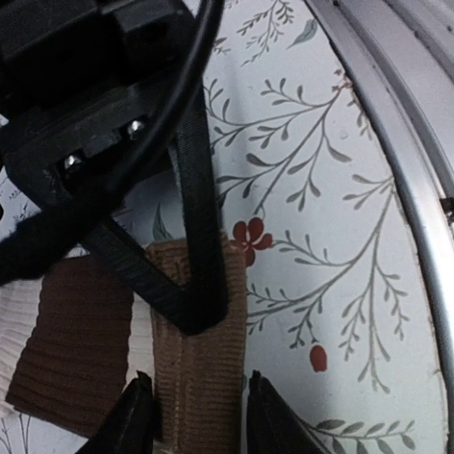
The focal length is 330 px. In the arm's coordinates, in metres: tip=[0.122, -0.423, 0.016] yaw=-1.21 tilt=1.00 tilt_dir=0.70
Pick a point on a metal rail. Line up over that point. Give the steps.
Metal rail: pixel (434, 240)
Spot straight below the gripper: (200, 392)
Gap right in the picture ≈ 0.079 m
Gap up in the picture ≈ 0.037 m
Picture right, in the arm's axes = (cos(yaw), sin(yaw)) = (cos(-1.21), sin(-1.21)) = (0.353, -0.936)
Picture up, in the arm's axes = (-sin(yaw), cos(yaw)) = (0.936, 0.353)
Move = gap right × picture right + gap up × picture up = 0.079 × (0.353, -0.936) + 0.037 × (0.936, 0.353) = (0.063, -0.061) m
Goal = tip + move = (0.122, -0.423) + (0.063, -0.061) = (0.185, -0.484) m
Distance to move = √(0.063² + (-0.061)²) = 0.088 m
Lined up before moving (within 0.02 m)? 0.088 ≥ 0.02, so no
